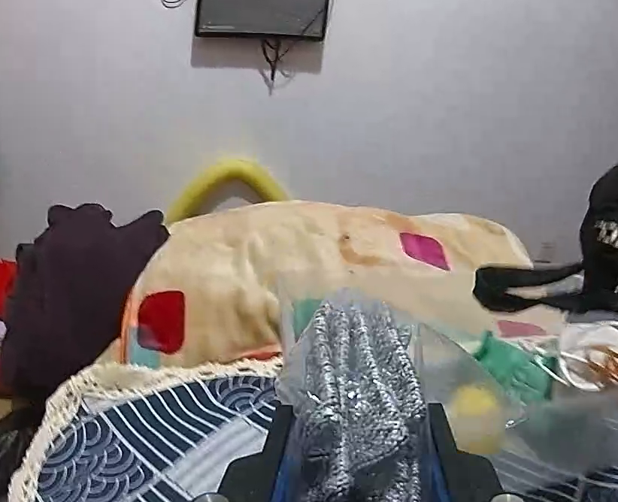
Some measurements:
Would the point at <97, 146> be more than 0.63 m from the camera in this shot?
yes
Which lies at a shorter distance from the camera: the blue wave-pattern cloth @ <120, 455> or the point at <375, 163>? Tell me briefly.
Pretty sure it's the blue wave-pattern cloth @ <120, 455>.
Please compute the straight-line distance between the blue wave-pattern cloth @ <120, 455> and the point at <189, 199>. I need it in m. Tell me briefly.
About 1.32 m.
depth from camera for the point at <371, 90>
I need it in m. Tell me briefly.
It's roughly 1.47 m from the lens.
Q: distance between the point at <375, 163> and the point at <416, 70>, in m? Tell me briefly.
0.36 m or so.
I'd like the distance from the camera to the point at <189, 199>. I need it in m. Tell me briefly.
I'd say 1.51 m.
